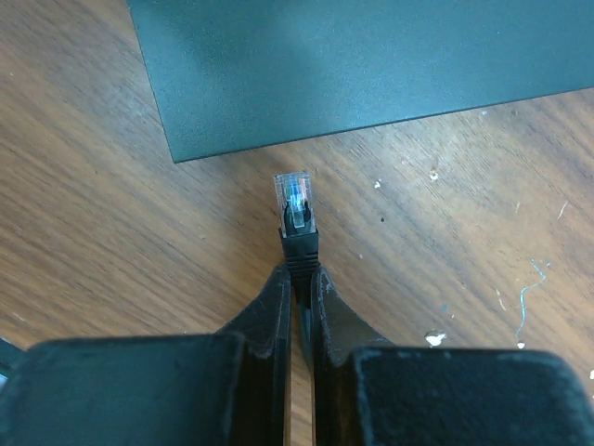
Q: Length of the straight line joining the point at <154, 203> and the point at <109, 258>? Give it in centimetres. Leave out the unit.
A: 3.1
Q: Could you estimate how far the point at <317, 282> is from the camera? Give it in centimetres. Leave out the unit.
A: 12.4
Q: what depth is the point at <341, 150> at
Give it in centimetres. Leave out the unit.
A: 13.7
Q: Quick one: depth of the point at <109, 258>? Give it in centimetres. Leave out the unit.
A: 14.6
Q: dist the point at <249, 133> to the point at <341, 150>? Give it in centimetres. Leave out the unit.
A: 4.1
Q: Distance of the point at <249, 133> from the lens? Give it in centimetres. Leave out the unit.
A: 10.9
